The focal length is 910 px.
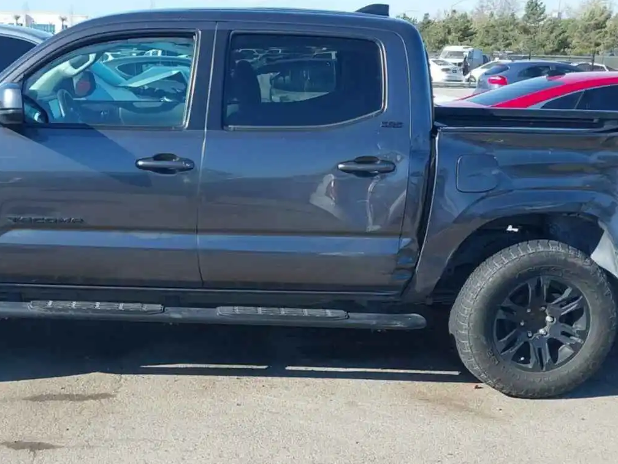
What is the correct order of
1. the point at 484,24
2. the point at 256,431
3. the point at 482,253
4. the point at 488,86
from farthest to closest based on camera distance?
the point at 484,24
the point at 488,86
the point at 482,253
the point at 256,431

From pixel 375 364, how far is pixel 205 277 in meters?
1.34

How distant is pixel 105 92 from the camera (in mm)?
5024

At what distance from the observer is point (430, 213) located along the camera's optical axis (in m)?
4.96

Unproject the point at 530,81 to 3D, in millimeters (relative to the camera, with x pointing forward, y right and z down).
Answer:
(10360, 2391, -1611)

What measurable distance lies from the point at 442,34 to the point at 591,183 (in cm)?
6369

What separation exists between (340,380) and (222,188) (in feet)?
4.54

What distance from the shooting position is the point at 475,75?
31831 mm

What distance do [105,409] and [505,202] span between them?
239cm

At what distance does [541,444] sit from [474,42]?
65.3 meters

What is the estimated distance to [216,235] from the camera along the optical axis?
4.89 meters

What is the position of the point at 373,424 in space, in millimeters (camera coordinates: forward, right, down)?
(4746, 337, 1002)

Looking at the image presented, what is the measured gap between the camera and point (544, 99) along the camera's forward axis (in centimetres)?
971

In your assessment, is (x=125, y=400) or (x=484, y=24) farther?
(x=484, y=24)

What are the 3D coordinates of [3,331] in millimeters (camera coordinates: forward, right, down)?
(5914, -2032, 657)

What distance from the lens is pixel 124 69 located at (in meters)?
5.61

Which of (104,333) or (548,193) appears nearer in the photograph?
(548,193)

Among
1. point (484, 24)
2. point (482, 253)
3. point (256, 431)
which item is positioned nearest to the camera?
point (256, 431)

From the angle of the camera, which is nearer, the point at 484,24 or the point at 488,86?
the point at 488,86

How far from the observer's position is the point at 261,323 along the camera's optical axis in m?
4.99

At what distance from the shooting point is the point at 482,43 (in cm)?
6603

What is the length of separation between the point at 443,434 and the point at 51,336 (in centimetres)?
269

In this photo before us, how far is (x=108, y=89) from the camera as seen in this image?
16.6ft
